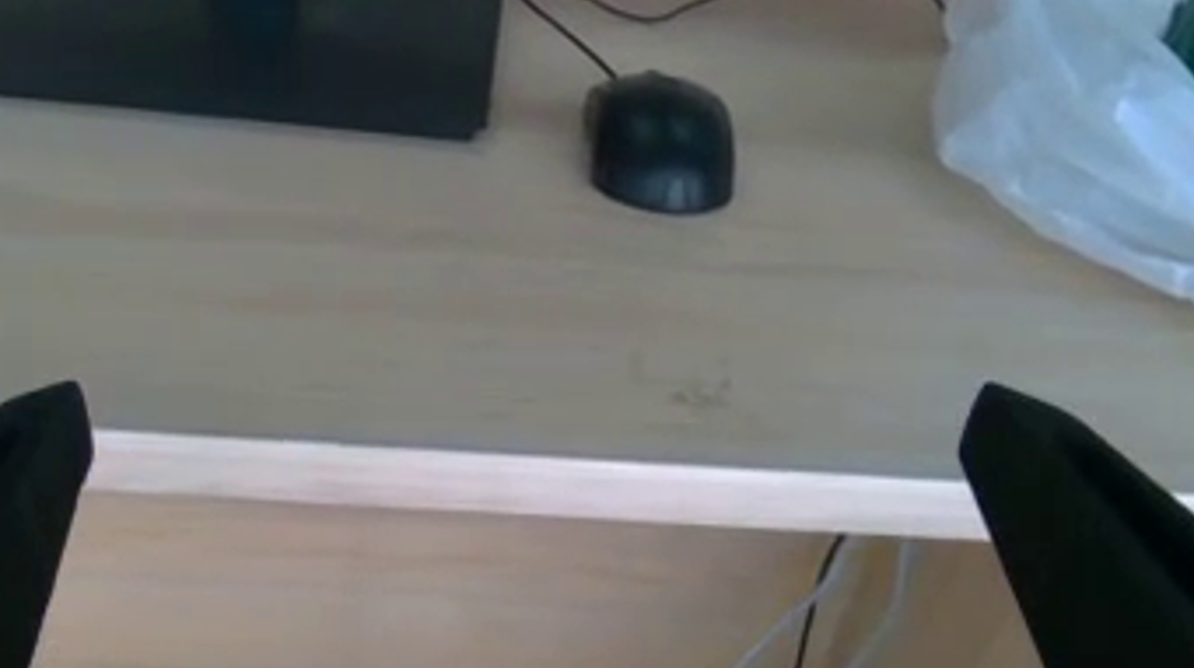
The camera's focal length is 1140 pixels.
<question>Find the true width of the mouse at x=656, y=117.
Options: 4.8 centimeters | 19.0 centimeters | 9.5 centimeters</question>
<answer>4.8 centimeters</answer>
